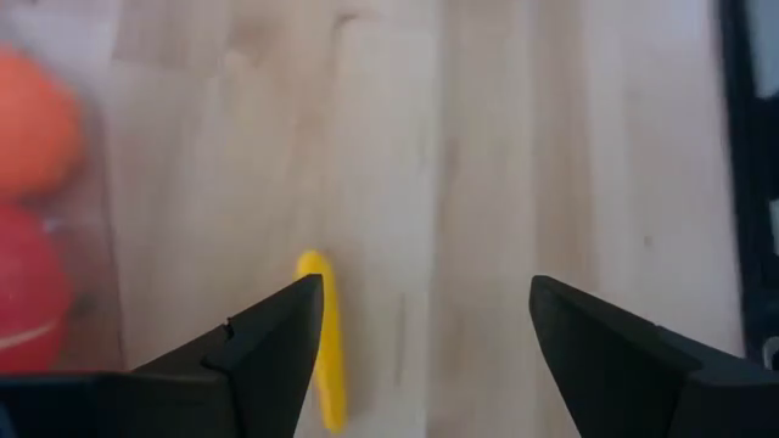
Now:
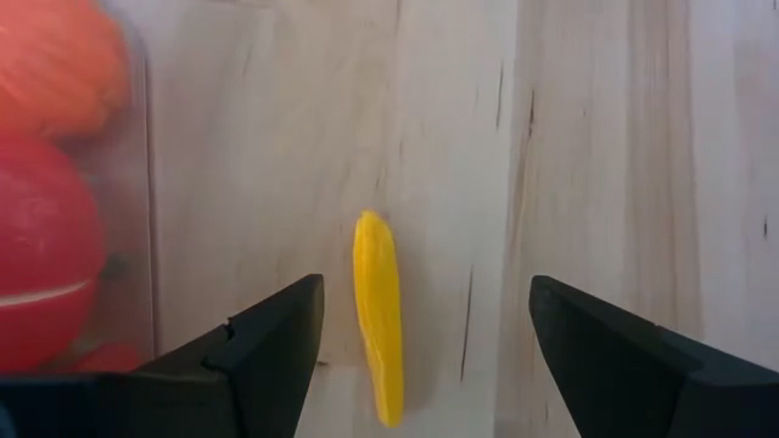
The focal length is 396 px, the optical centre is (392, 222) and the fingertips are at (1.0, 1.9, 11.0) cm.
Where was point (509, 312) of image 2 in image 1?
[436, 324]
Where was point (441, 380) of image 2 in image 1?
[379, 388]
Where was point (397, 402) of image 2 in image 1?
[340, 409]
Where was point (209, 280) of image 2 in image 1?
[169, 314]
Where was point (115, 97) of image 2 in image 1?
[71, 157]
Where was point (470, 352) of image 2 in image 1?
[405, 362]
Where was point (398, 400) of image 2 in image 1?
[341, 408]
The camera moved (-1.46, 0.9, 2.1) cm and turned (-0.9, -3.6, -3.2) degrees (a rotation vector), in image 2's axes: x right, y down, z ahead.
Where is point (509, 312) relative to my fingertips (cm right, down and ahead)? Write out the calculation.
In image 1: (436, 324)
Lens distortion: small
With the camera's turn undone = (436, 324) rotated by (0.9, 3.6, 3.2) degrees = (456, 321)
Parallax in x = 456 - 509 = -53 px
Pixels from centre = 456 - 392 = 64 px
Depth = (focal length × move right - pixels from centre × move ahead) / parallax = (396 × (-1.46) - 64 × 2.1) / (-53) = (-578.16 - 134.4) / (-53) = -712.56 / (-53) = 13.4 cm
Right of the camera = (x - centre x) × depth / focal length = (509 - 392) × 13.4 / 396 = 4.0 cm
Down from the camera = (y - centre y) × depth / focal length = (312 - 222) × 13.4 / 396 = 3.0 cm
From the fingertips = (right, down, depth) - fingertips = (4.0, 3.0, 13.4) - (1.0, 1.9, 11.0) = (3.0, 1.1, 2.4) cm
Between the fingers? no
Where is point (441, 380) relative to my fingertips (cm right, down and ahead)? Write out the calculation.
In image 1: (379, 388)
Lens distortion: small
With the camera's turn undone = (379, 388) rotated by (0.9, 3.6, 3.2) degrees = (395, 380)
Parallax in x = 395 - 441 = -46 px
Pixels from centre = 395 - 392 = 3 px
Depth = (focal length × move right - pixels from centre × move ahead) / parallax = (396 × (-1.46) - 3 × 2.1) / (-46) = (-578.16 - 6.3) / (-46) = -584.46 / (-46) = 12.7 cm
Right of the camera = (x - centre x) × depth / focal length = (441 - 392) × 12.7 / 396 = 1.6 cm
Down from the camera = (y - centre y) × depth / focal length = (380 - 222) × 12.7 / 396 = 5.1 cm
From the fingertips = (right, down, depth) - fingertips = (1.6, 5.1, 12.7) - (1.0, 1.9, 11.0) = (0.6, 3.2, 1.7) cm
Between the fingers? no
